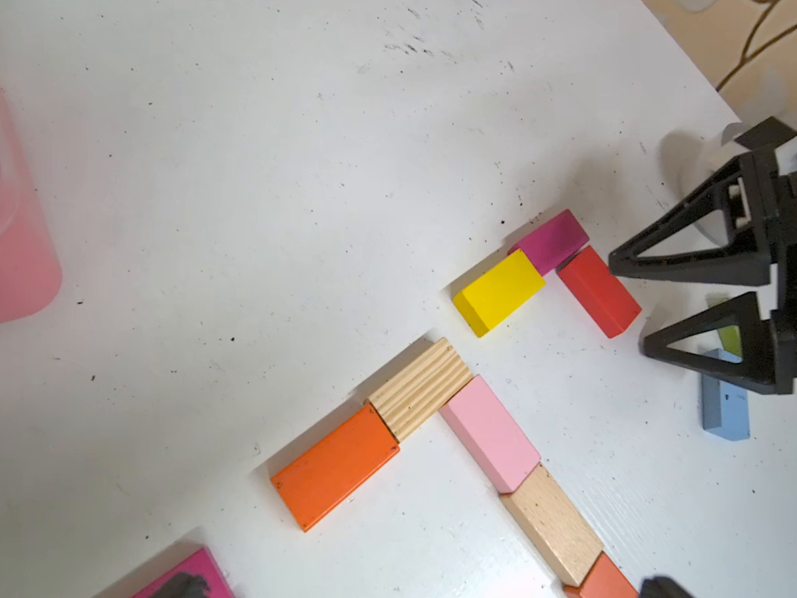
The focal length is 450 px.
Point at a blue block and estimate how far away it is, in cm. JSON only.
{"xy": [726, 420], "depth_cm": 32.2}
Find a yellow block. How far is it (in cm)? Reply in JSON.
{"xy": [513, 281], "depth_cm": 29.4}
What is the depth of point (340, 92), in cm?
31.5
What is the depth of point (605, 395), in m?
0.308
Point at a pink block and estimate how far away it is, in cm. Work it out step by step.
Pixel: (478, 417)
Opposite edges: (459, 392), (524, 479)
Size in the image = sqrt((524 - 459)^2 + (479 - 392)^2) = 109 px
Real size: about 5.9 cm
Depth = focal length * real size / size in the image = 450 * 5.9 / 109 = 24.4 cm
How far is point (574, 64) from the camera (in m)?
0.415
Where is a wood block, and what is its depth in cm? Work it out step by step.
Pixel: (567, 541)
Opposite edges: (522, 483), (589, 571)
Size in the image = sqrt((589 - 522)^2 + (571 - 483)^2) = 111 px
Real size: about 5.8 cm
Depth = focal length * real size / size in the image = 450 * 5.8 / 111 = 23.5 cm
